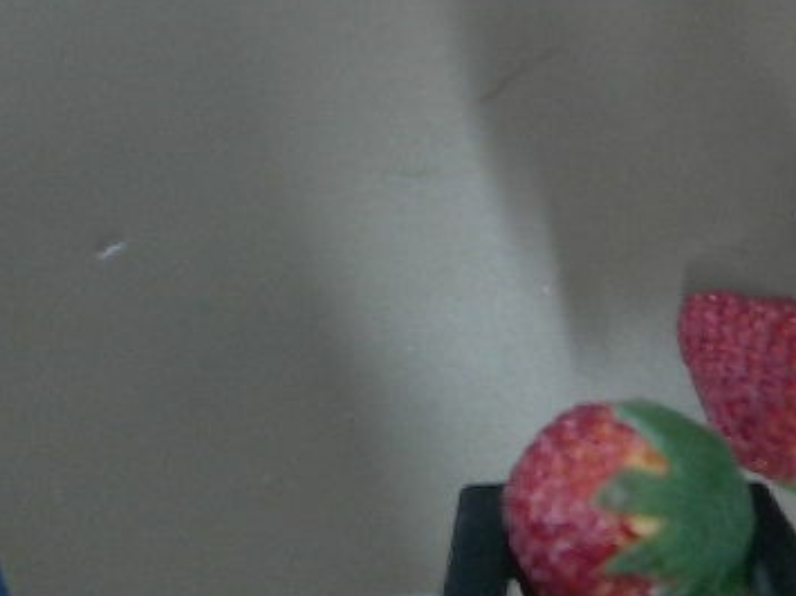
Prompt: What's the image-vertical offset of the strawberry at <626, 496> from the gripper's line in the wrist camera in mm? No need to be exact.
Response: up: 18

